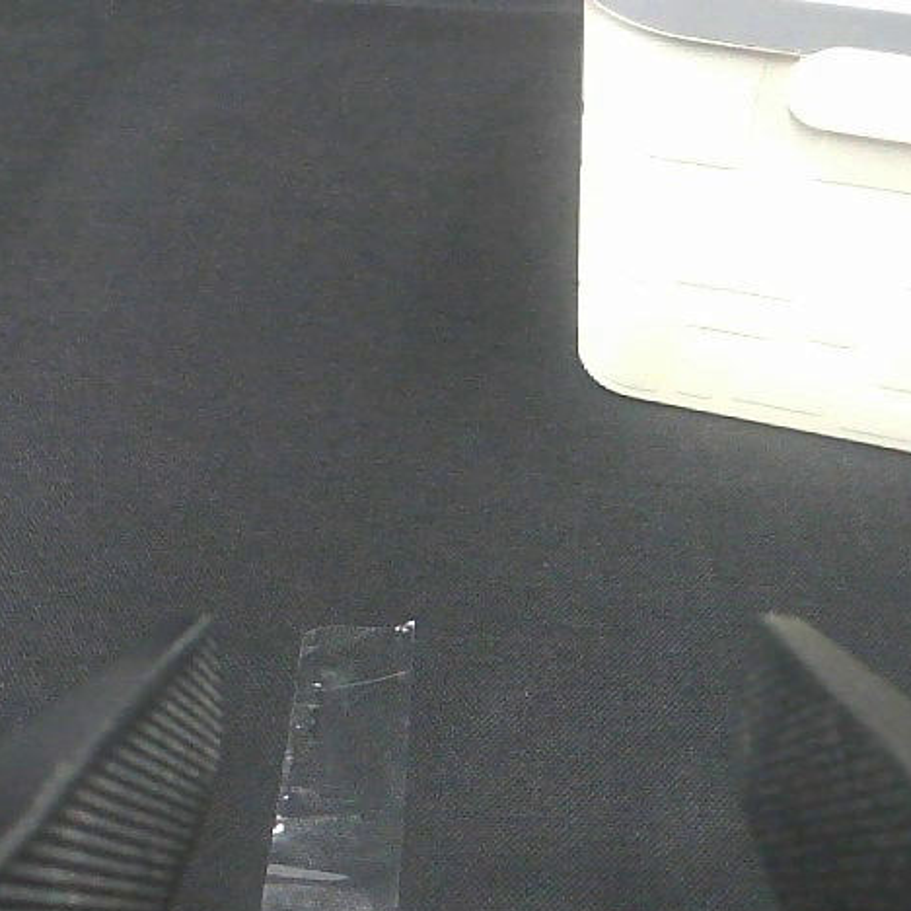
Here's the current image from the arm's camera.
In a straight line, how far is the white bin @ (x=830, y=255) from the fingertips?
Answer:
My estimate: 11.0 inches.
